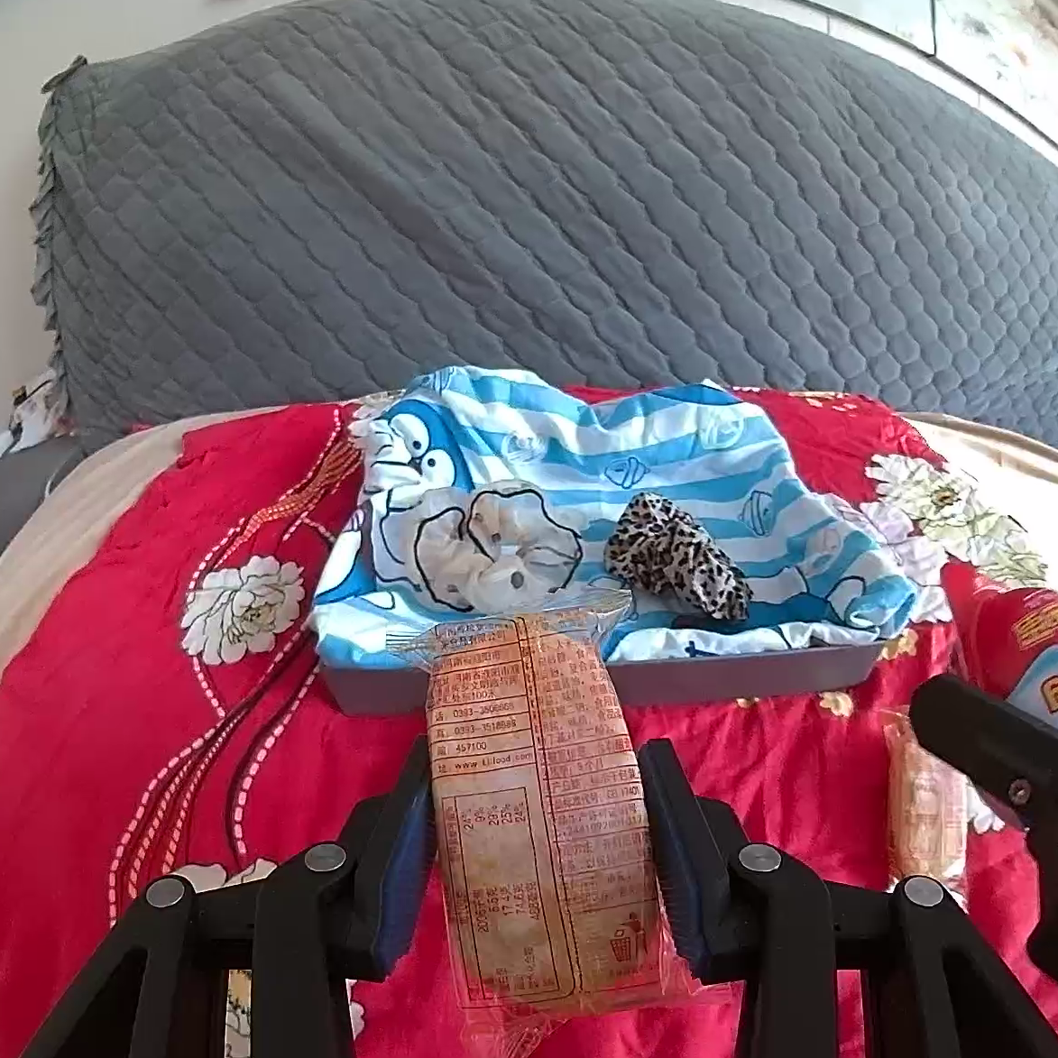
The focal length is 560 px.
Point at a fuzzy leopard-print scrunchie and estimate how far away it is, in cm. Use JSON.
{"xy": [679, 556], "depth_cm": 29.7}
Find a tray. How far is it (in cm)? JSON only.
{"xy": [738, 678], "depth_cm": 27.5}
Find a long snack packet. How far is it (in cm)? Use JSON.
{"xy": [538, 818], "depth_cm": 9.3}
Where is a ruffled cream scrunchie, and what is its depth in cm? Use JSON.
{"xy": [489, 547], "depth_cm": 33.0}
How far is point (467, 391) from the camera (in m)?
0.387
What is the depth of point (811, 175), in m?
0.487
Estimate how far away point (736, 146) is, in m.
0.469
